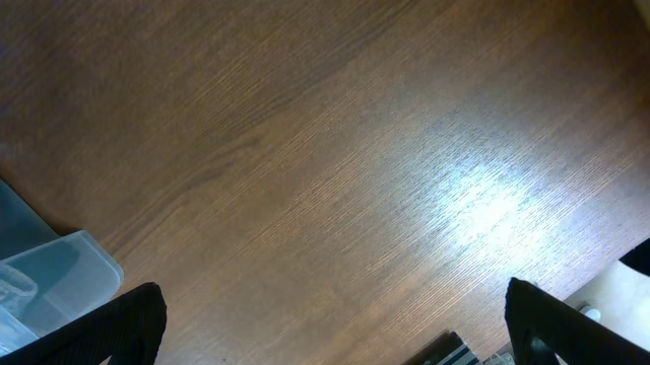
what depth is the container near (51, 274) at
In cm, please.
29.0

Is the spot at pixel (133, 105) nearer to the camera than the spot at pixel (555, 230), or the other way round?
spot at pixel (133, 105)

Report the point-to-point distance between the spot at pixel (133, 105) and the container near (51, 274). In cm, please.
16.8

